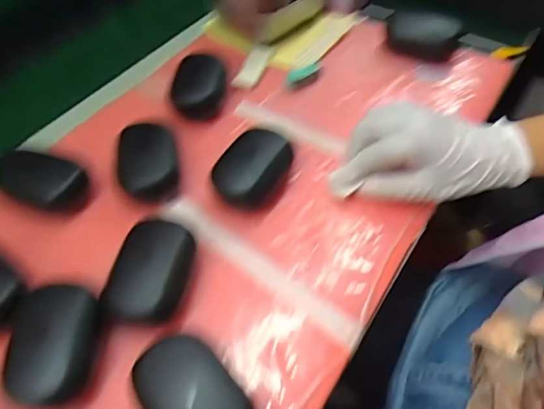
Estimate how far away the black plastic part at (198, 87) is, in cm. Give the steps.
Opposite edges: (198, 53), (198, 121)
Actual size ≈ 7.0 cm
Apparent size = 121 - 53 = 68 px
Focal length ≈ 420 px
Depth = focal length × actual size / apparent size = 420 × 7.0 / 68 = 43.2 cm
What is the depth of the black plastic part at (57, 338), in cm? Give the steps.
Opposite edges: (51, 285), (51, 405)
Actual size ≈ 8.2 cm
Apparent size = 405 - 285 = 120 px
Depth = focal length × actual size / apparent size = 420 × 8.2 / 120 = 28.7 cm
